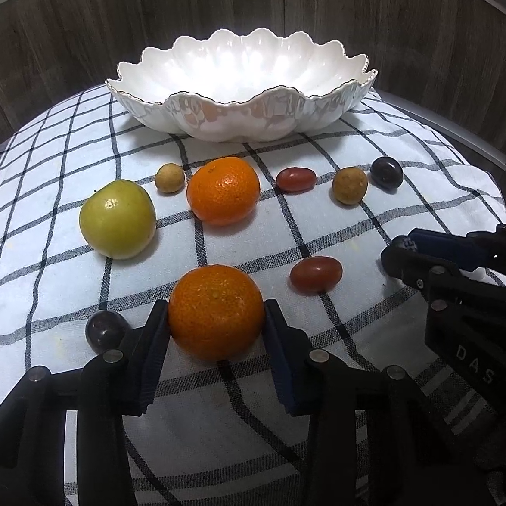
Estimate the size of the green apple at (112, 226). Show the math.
True size ≈ 4.6 cm
Edge pixels: (87, 244), (151, 199)
Size in the image = √((151 - 87)² + (244 - 199)²) = 78 px
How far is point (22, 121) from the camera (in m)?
0.392
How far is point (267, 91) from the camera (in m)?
0.145
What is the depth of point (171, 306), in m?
0.110
